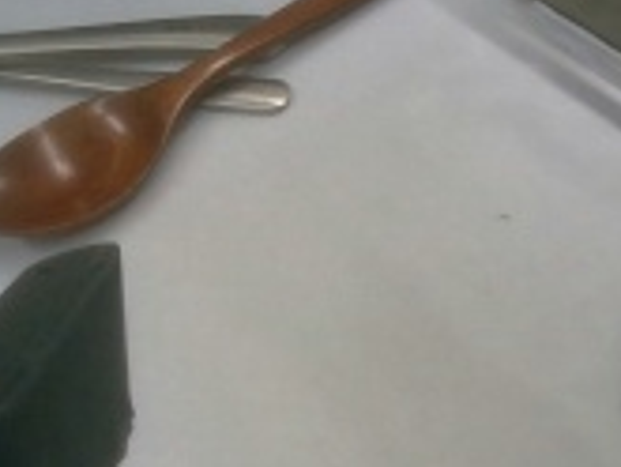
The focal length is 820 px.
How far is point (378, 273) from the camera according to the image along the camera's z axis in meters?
0.231

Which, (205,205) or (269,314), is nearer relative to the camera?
(269,314)

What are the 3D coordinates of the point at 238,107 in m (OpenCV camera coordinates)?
(-0.023, -0.041, 0.265)

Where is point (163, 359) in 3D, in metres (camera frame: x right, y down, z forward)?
(-0.040, 0.035, 0.223)

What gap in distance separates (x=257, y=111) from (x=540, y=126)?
0.088 m

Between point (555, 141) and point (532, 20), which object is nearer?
point (555, 141)

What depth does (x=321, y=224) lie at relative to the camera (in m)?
0.241

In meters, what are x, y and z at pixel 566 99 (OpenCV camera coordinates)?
(0.080, -0.042, 0.256)

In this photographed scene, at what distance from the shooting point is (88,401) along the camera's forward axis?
8.2 cm

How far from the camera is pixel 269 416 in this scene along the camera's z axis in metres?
0.212

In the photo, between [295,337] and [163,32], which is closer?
[295,337]

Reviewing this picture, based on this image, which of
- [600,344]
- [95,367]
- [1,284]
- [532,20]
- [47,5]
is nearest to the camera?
[95,367]

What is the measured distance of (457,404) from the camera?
20.9 cm

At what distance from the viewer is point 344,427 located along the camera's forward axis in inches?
8.23

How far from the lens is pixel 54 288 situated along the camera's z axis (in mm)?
86

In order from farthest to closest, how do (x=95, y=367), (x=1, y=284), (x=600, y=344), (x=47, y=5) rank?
(x=47, y=5), (x=1, y=284), (x=600, y=344), (x=95, y=367)

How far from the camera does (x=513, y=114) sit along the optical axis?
25.5 cm

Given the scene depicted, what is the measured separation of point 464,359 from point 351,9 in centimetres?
13.1

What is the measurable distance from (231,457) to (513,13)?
17.2 centimetres

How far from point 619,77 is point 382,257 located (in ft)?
0.322

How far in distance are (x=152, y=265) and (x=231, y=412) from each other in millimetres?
52

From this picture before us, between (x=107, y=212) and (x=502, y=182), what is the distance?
0.119 meters

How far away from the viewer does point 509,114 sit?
25.5 cm
